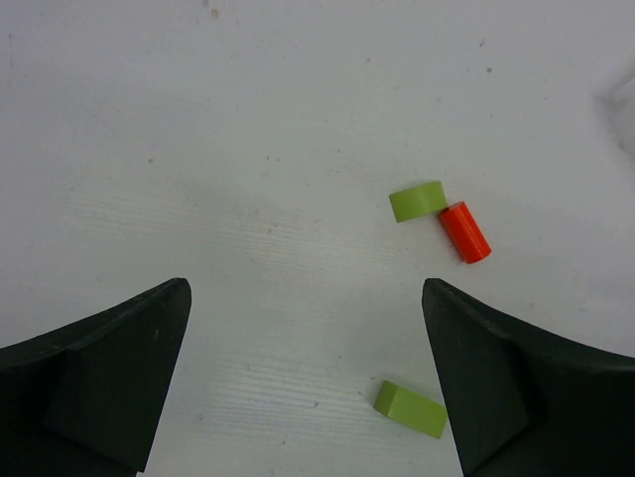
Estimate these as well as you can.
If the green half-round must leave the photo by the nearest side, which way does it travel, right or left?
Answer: Right.
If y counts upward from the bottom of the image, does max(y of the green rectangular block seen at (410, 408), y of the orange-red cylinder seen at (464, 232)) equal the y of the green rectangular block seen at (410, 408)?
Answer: No.
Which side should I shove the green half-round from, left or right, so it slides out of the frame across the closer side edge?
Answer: Left.
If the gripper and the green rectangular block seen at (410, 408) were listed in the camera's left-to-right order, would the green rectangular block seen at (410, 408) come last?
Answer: Yes.
